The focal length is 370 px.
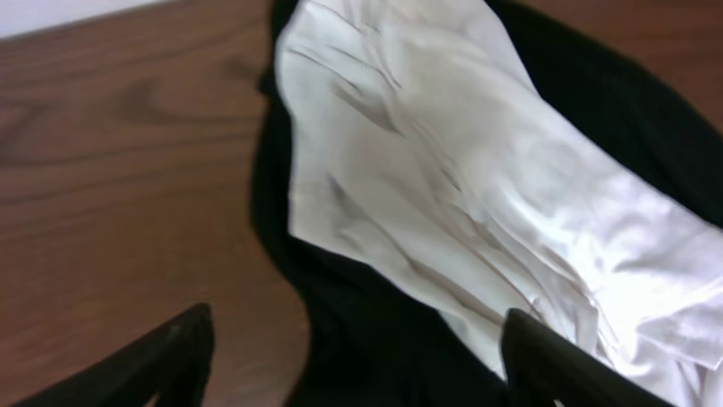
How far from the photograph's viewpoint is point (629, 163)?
21.4 cm

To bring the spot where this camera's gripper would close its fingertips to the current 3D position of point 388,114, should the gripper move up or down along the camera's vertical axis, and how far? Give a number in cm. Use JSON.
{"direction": "up", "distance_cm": 8.6}

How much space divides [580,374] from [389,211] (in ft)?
0.43

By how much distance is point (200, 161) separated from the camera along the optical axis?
0.24 m

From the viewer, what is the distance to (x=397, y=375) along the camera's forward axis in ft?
0.61

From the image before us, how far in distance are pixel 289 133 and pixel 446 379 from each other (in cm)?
16.4

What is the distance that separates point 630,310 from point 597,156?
8.7 centimetres

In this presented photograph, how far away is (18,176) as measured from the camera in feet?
0.80

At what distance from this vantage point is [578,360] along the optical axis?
0.07m

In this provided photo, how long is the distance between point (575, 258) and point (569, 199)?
0.03m

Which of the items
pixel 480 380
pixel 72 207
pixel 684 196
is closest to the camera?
pixel 480 380

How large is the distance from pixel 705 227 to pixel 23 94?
437mm

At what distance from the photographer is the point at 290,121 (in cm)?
22.9

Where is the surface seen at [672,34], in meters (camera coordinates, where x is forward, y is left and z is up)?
(0.262, -0.227, 0.121)

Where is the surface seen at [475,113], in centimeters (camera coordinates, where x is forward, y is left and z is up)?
(22.0, -7.0, 5.3)

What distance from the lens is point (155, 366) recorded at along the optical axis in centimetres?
6.8

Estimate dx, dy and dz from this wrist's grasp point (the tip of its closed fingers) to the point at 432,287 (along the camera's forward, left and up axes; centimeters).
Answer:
(8.3, -3.6, -0.7)

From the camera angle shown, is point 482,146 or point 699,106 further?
point 699,106

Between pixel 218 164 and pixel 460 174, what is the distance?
0.509 feet

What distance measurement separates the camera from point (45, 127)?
25.3 centimetres

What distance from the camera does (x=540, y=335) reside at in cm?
7.8

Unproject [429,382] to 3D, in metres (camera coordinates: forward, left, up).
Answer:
(0.182, -0.036, -0.090)

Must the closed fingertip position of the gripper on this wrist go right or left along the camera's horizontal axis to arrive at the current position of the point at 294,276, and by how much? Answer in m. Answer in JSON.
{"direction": "left", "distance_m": 0.036}

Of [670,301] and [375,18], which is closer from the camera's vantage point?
[670,301]

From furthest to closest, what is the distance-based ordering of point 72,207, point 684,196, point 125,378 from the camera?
1. point 72,207
2. point 684,196
3. point 125,378

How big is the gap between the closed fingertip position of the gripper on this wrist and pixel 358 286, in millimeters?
104
